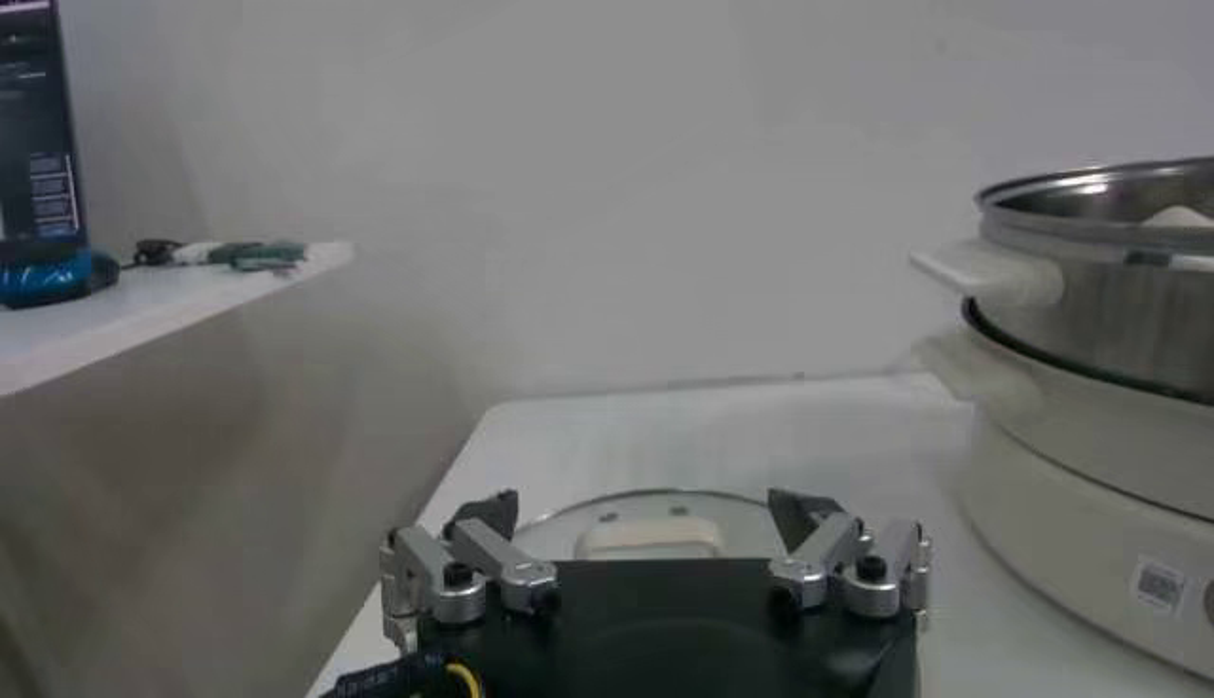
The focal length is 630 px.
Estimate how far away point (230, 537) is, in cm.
84.3
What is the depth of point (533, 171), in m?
0.657
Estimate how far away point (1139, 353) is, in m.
0.274
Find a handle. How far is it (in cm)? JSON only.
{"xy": [996, 275], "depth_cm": 31.1}
